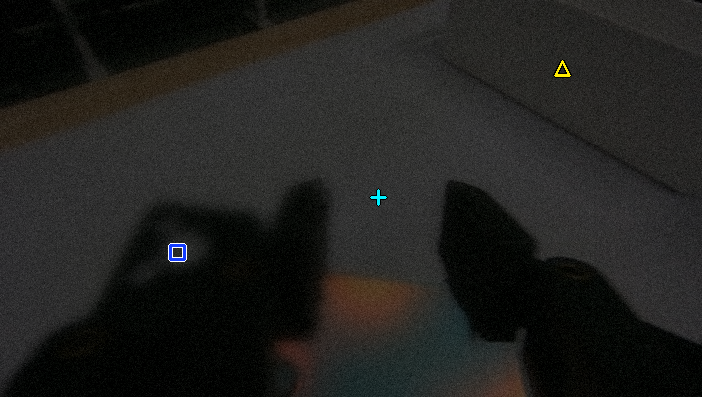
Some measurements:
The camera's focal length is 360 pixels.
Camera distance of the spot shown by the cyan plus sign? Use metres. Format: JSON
{"value_m": 0.260}
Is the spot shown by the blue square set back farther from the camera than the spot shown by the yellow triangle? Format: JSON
{"value": false}
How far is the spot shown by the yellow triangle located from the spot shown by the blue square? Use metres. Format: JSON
{"value_m": 0.321}
